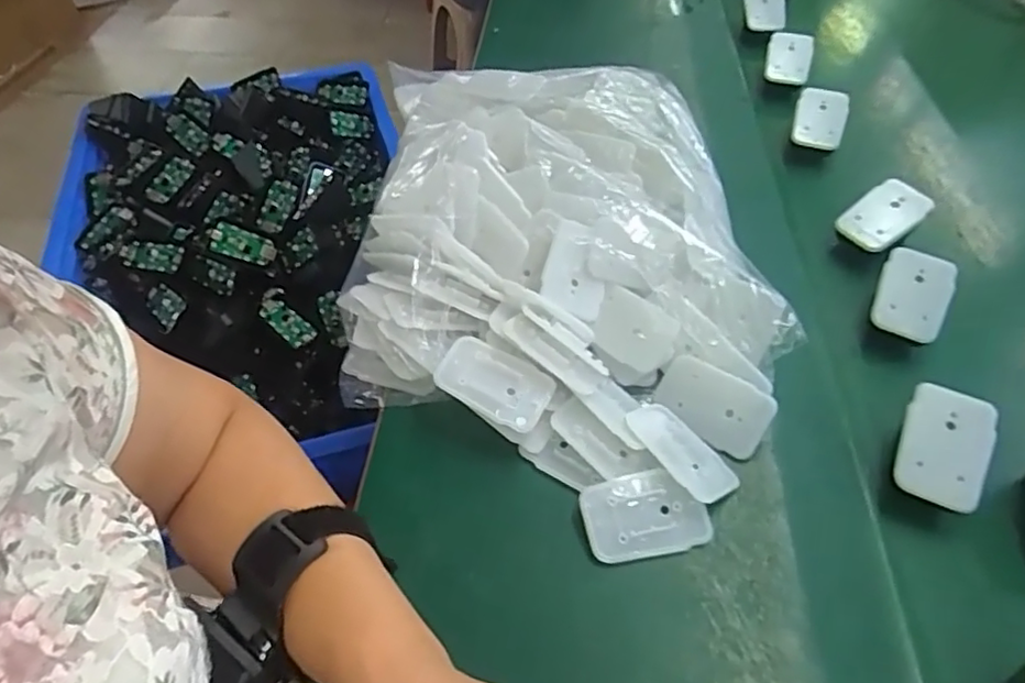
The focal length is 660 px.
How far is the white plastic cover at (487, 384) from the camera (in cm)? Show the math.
Edges: (446, 352), (541, 415)
Real size ≈ 7.0 cm
Size in pixels = √((541 - 446)² + (415 - 352)²) = 114 px
Distance = focal length · real size / size in pixels = 660 · 7.0 / 114 = 40.5 cm
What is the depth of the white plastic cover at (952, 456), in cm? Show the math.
Edges: (960, 392), (929, 502)
Real size ≈ 6.6 cm
Size in pixels = √((960 - 929)² + (502 - 392)²) = 114 px
Distance = focal length · real size / size in pixels = 660 · 6.6 / 114 = 38.2 cm
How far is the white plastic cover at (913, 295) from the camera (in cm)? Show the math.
Edges: (927, 253), (899, 336)
Real size ≈ 6.1 cm
Size in pixels = √((927 - 899)² + (336 - 253)²) = 88 px
Distance = focal length · real size / size in pixels = 660 · 6.1 / 88 = 45.7 cm
